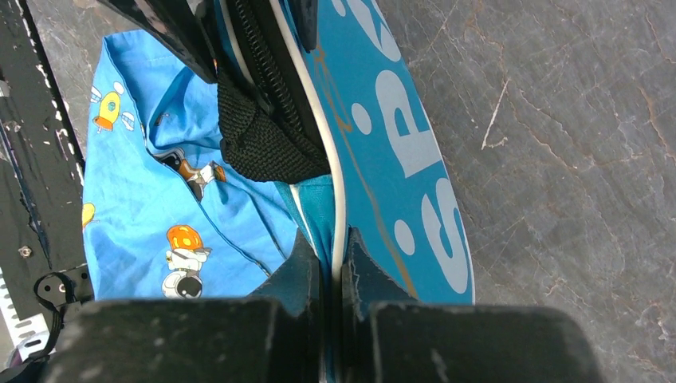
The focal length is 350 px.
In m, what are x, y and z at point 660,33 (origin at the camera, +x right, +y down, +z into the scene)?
(0.288, -0.141, 0.305)

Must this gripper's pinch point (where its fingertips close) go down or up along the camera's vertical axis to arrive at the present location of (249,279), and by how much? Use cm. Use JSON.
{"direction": "down", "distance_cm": 6.5}

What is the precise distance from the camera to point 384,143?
197 millimetres

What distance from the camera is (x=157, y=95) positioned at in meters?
0.317

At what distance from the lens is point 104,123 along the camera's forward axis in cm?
31.7

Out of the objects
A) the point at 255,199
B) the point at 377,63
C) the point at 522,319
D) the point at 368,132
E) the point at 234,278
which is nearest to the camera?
the point at 522,319

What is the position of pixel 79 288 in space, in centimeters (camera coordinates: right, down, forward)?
(-25.3, 9.4, 33.6)

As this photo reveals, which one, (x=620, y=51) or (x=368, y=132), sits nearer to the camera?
(x=368, y=132)

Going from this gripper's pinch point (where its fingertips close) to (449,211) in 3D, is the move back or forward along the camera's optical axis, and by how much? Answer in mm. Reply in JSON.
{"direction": "forward", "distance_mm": 103}

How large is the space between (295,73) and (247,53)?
16mm

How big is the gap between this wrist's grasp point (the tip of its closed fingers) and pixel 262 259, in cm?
18.5

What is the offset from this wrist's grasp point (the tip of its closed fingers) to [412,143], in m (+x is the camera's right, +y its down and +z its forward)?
(0.054, -0.050, 0.086)

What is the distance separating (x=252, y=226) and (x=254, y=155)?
209 millimetres

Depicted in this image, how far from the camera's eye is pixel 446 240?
0.229 m

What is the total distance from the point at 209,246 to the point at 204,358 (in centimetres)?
29.9

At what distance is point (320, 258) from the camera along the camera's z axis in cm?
10.2

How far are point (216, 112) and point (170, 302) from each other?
0.964 feet

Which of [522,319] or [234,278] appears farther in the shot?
[234,278]

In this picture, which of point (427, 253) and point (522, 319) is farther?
point (427, 253)

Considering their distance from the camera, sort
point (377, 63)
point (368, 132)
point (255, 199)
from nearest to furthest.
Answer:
point (368, 132) → point (377, 63) → point (255, 199)

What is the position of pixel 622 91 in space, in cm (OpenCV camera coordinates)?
(25.9, -9.2, 31.0)

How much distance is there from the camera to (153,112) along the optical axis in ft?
0.949

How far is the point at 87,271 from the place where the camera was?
0.335 m

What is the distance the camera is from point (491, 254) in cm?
32.3

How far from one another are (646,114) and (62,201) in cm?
56.1

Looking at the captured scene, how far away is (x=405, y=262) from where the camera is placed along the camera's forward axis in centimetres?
16.9

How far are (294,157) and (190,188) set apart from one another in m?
0.233
